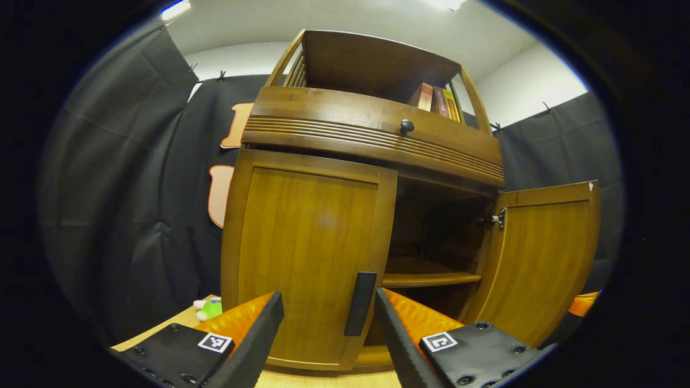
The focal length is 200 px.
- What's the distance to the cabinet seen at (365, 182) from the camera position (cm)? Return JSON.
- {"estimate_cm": 33.9}
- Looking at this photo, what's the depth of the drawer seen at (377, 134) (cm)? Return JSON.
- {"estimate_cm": 34.3}
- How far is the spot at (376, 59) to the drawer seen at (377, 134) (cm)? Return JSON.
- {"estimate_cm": 56.4}
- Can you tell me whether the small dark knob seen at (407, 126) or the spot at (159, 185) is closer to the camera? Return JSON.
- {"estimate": "small dark knob seen at (407, 126)"}
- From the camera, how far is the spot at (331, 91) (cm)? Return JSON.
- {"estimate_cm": 34.5}
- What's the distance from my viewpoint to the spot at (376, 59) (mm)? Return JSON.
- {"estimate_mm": 608}
